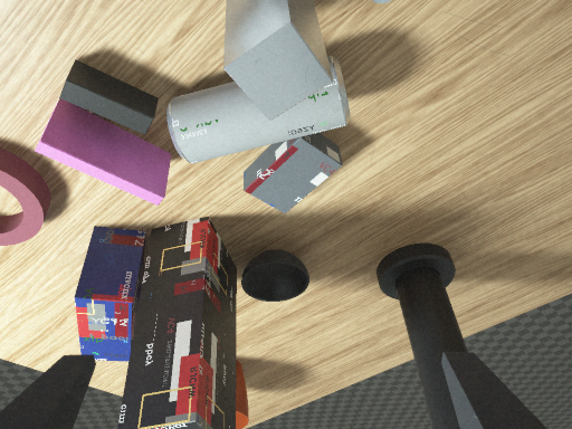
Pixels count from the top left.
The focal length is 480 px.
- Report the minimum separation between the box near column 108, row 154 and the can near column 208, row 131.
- 3.0 cm
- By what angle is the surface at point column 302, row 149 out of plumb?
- 90°
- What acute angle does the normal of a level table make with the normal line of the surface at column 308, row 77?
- 0°
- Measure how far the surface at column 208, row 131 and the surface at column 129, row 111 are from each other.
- 6.4 cm
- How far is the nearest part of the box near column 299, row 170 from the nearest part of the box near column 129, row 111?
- 9.9 cm
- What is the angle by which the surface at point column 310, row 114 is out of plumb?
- 82°
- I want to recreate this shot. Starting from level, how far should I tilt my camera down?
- 43°
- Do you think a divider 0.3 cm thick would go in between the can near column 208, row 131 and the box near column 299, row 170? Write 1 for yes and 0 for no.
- 1
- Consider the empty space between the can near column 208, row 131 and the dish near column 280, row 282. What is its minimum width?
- 15.8 cm
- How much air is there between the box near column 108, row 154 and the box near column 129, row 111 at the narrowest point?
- 2.1 cm
